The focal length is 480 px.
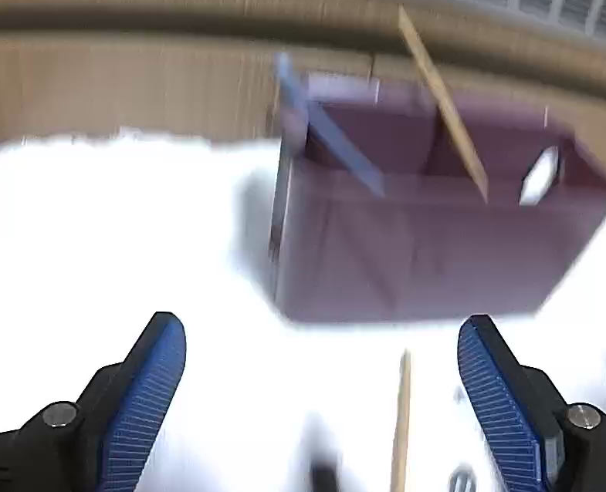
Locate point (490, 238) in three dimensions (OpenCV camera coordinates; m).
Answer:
(0.091, -0.002, 0.220)

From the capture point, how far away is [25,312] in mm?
231

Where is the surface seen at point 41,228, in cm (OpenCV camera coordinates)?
(-16.9, -0.7, 27.3)

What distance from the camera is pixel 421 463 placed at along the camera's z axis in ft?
0.694

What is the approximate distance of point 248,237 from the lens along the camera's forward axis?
30.1 cm

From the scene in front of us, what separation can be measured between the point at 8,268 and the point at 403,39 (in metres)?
0.298

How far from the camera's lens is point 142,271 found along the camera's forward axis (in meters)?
0.267

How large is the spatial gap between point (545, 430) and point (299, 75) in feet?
0.950

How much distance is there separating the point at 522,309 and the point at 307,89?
18.9 centimetres

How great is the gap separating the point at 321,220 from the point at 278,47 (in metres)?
0.165

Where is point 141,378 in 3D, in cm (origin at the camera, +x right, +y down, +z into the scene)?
(-3.2, 2.7, 8.9)

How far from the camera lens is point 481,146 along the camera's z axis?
270 millimetres

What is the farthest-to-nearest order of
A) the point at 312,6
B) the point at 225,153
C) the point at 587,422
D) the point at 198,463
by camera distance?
the point at 225,153 > the point at 312,6 > the point at 198,463 > the point at 587,422

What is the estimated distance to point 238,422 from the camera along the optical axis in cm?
21.5

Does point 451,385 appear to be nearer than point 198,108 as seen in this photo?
Yes

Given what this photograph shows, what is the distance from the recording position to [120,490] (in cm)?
7.4

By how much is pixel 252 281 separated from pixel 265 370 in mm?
60

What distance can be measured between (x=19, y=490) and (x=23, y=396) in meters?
0.173

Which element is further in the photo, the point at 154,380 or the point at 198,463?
the point at 198,463

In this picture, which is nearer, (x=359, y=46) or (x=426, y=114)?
(x=426, y=114)

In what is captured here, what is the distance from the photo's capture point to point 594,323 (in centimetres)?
28.8

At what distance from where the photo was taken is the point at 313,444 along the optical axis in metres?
0.213

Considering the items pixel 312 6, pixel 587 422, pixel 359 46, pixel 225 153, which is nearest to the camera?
pixel 587 422
